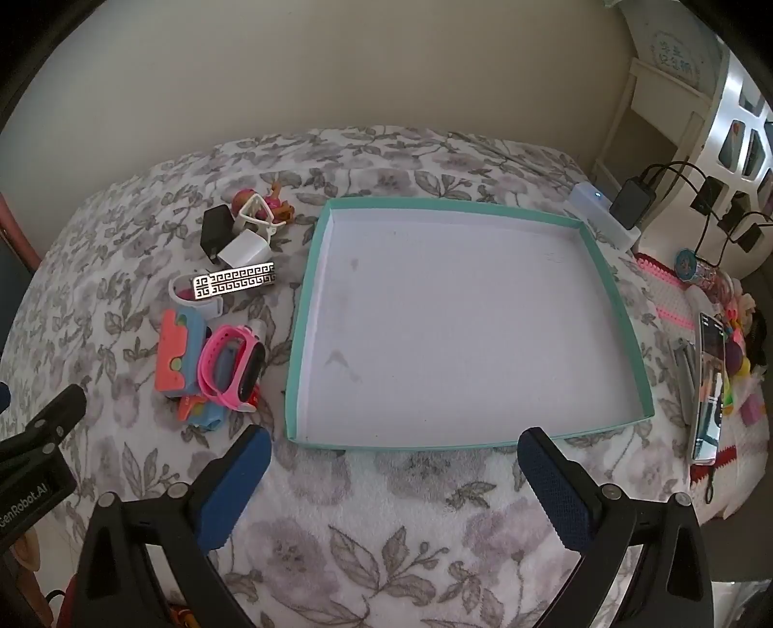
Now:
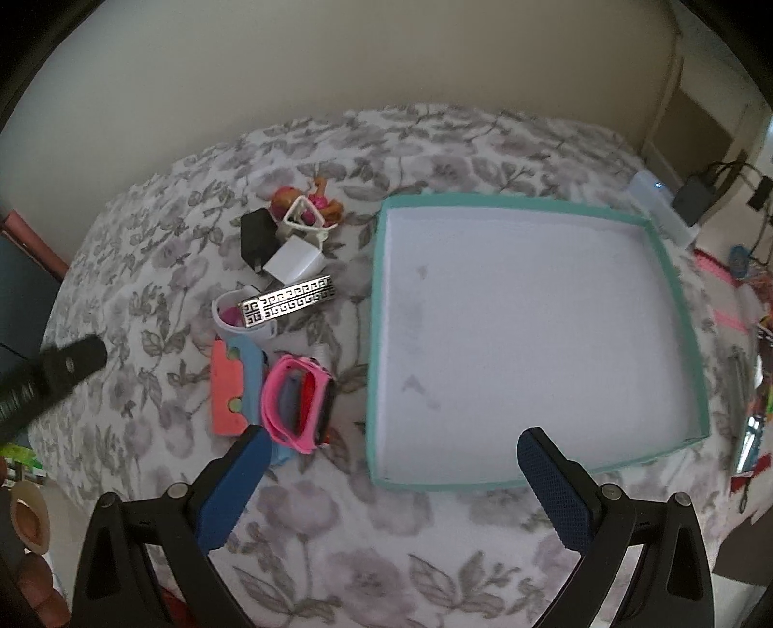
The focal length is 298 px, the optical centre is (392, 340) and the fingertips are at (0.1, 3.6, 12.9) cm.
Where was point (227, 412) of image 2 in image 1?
[168, 371]
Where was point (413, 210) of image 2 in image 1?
[352, 210]
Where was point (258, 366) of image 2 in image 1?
[201, 336]
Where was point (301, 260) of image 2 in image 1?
[250, 249]
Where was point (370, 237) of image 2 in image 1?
[313, 234]
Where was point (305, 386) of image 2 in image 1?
[239, 352]
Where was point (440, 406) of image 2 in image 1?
[361, 378]
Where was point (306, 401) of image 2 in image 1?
[237, 364]
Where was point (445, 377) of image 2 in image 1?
[367, 353]
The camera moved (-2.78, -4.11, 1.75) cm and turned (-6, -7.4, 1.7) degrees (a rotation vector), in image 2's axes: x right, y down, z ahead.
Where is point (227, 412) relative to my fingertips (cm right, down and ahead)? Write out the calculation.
Same point in image 1: (168, 371)
Lens distortion: large, but it mostly cancels out here
Without the rotation = (168, 371) rotated by (6, 7.4, -1.7) degrees = (225, 344)
Shift in y = 344 − 412 = -68 px
Pixels from centre = 344 − 340 = 4 px
Depth = (focal length × move down − pixels from centre × move ahead) / shift = (298 × (-4.11) − 4 × 1.75) / (-68) = (-1224.78 − 7) / (-68) = -1231.78 / (-68) = 18.1 cm
Right of the camera ≈ -11.5 cm
Down from the camera ≈ 5.1 cm
From the fingertips = (right, down, depth) − fingertips = (-11.5, 5.1, 18.1) − (0.1, 3.6, 12.9) = (-11.6, 1.5, 5.2) cm
Between the fingers? no
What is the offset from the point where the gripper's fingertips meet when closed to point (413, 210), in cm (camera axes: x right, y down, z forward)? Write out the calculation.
Same point in image 1: (352, 210)
Lens distortion: small
Without the rotation = (352, 210) rotated by (6, 7.4, -1.7) degrees = (385, 173)
Shift in y = 173 − 210 = -37 px
Pixels from centre = 173 − 340 = -167 px
Depth = (focal length × move down − pixels from centre × move ahead) / shift = (298 × (-4.11) − (-167) × 1.75) / (-37) = (-1224.78 − (-292.25)) / (-37) = -932.53 / (-37) = 25.2 cm
Right of the camera ≈ 1.9 cm
Down from the camera ≈ -11.8 cm
From the fingertips = (right, down, depth) − fingertips = (1.9, -11.8, 25.2) − (0.1, 3.6, 12.9) = (1.8, -15.4, 12.3) cm
Between the fingers? no
